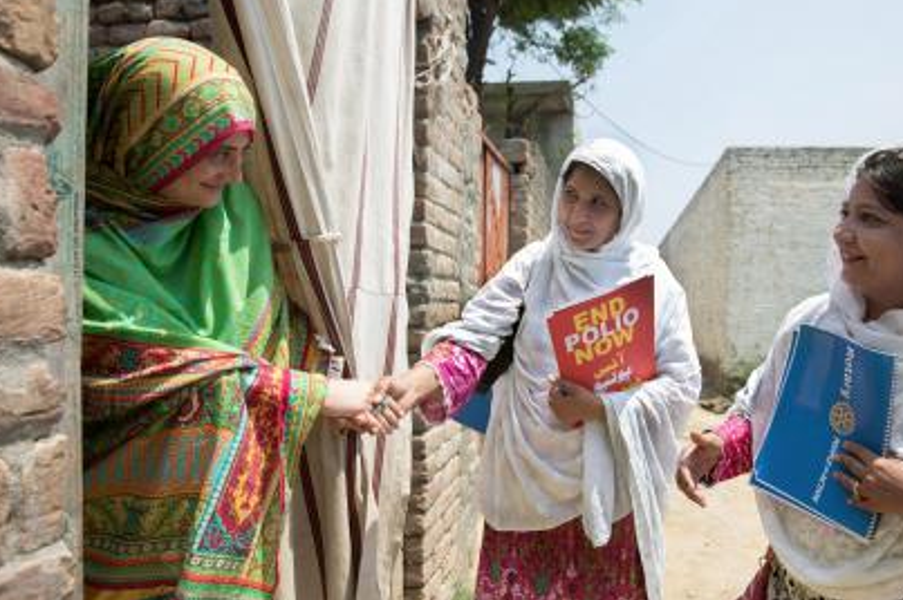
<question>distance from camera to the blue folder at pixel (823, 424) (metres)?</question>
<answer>Approximately 1.29 m</answer>
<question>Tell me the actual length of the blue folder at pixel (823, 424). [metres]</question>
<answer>Approximately 0.28 m</answer>
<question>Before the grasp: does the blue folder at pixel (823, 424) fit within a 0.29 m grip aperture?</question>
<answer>Yes</answer>
